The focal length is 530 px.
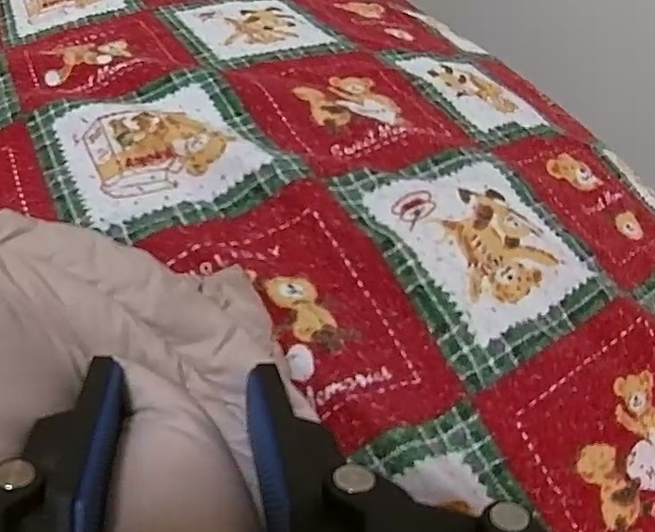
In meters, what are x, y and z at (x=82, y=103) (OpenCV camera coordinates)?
(-0.101, -0.070, 0.200)

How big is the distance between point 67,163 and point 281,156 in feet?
0.27

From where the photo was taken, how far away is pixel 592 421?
13.7 centimetres

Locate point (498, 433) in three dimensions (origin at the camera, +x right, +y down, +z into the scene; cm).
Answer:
(4.8, 4.4, 13.2)

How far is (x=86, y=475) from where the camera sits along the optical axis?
73 millimetres

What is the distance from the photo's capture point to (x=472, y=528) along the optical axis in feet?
0.25

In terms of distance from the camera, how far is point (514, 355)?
148 millimetres

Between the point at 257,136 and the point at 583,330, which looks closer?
the point at 583,330

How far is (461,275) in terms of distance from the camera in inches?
6.50

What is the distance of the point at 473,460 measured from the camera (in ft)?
0.41

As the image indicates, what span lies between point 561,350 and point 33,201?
7.27 inches

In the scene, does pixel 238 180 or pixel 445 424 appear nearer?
pixel 445 424

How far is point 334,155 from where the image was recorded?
0.20 m

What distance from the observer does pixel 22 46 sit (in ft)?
0.78

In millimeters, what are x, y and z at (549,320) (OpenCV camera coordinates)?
(71, 17, 158)

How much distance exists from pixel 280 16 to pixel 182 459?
0.26m

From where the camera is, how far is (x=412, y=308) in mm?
154

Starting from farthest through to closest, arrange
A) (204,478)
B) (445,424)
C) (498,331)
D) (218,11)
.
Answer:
(218,11), (498,331), (445,424), (204,478)

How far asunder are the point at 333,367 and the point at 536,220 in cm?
10.5

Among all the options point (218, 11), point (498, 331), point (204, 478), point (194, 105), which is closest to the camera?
point (204, 478)

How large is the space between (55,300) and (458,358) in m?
0.11

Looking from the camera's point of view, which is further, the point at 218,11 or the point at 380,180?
the point at 218,11

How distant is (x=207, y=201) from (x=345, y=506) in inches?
4.87
